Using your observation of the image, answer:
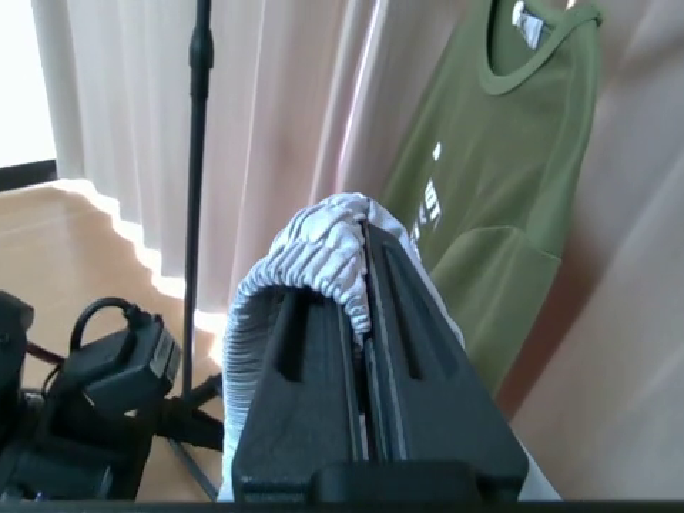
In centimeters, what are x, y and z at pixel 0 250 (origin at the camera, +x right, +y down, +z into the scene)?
(-101.5, -1.9, 129.9)

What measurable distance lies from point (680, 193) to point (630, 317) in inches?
5.73

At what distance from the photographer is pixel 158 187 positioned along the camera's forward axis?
1.089 meters

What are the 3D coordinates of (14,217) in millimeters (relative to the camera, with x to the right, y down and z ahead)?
(-1058, -127, 1419)

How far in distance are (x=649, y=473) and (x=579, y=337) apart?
180 millimetres

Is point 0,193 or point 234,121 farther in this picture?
point 0,193

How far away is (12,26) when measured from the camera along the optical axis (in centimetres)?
126.6

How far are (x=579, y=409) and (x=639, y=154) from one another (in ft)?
1.077

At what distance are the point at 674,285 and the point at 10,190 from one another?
183.1cm

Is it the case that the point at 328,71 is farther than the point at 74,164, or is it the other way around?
the point at 74,164

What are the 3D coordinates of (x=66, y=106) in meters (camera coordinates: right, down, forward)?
(-0.801, -0.437, 1.283)

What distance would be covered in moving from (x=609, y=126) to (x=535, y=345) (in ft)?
0.933

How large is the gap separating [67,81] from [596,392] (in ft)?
4.672

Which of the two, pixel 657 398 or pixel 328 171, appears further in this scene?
pixel 328 171

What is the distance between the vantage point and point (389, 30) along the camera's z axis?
0.591m

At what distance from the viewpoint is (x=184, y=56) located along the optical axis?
86.4cm

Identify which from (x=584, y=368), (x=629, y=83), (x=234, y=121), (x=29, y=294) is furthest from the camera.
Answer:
(x=29, y=294)

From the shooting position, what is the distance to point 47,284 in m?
1.224

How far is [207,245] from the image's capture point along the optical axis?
3.365 feet

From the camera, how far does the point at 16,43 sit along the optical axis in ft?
4.267

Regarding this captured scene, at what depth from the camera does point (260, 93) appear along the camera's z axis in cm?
79.2

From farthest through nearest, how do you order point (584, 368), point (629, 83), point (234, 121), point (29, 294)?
point (29, 294), point (234, 121), point (584, 368), point (629, 83)

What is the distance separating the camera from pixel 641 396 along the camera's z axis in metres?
0.545
